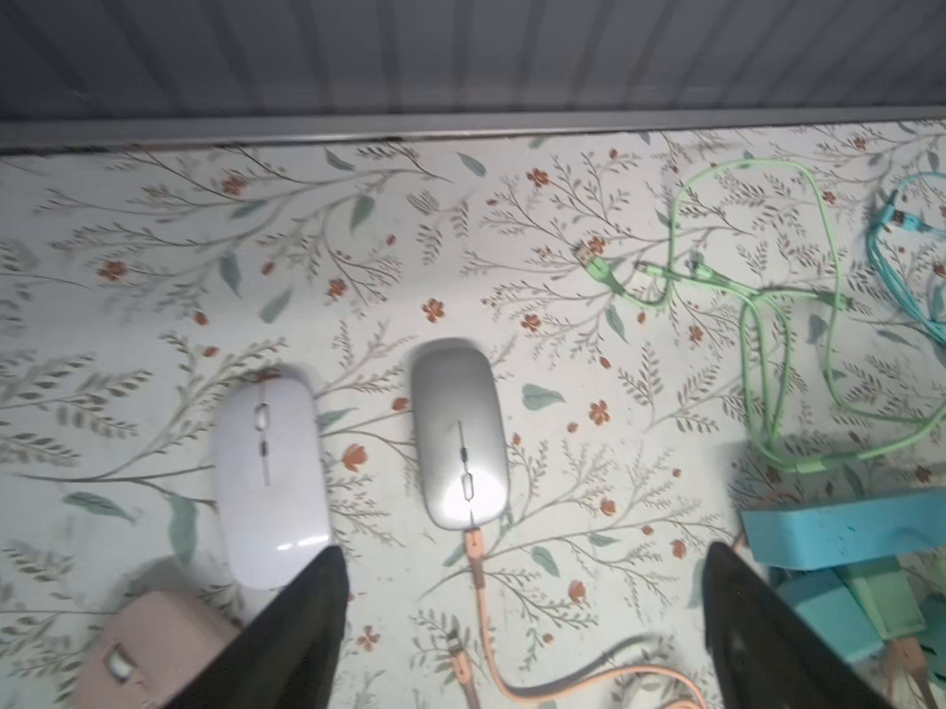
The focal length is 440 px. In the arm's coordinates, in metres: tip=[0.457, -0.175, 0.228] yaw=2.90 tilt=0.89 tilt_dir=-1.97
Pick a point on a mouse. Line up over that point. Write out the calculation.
Mouse: pixel (458, 424)
Going straight down, the gripper lands at: (462, 533)
Offset right in the image ≈ -0.007 m
Offset up in the image ≈ 0.060 m
Image right, in the arm's axes = (cos(yaw), sin(yaw)) = (cos(2.90), sin(2.90)) = (-0.971, 0.239)
Image up, in the arm's axes = (-sin(yaw), cos(yaw)) = (-0.239, -0.971)
Move = offset right × image right + offset up × image up = -0.007 × (-0.971, 0.239) + 0.060 × (-0.239, -0.971) = (-0.008, -0.060) m
Goal = tip + move = (0.457, -0.175) + (-0.008, -0.060) = (0.449, -0.235) m
Distance to move = √((-0.008)² + (-0.060)²) = 0.061 m
Lined up before moving (within 0.02 m)? 0.061 ≥ 0.02, so no
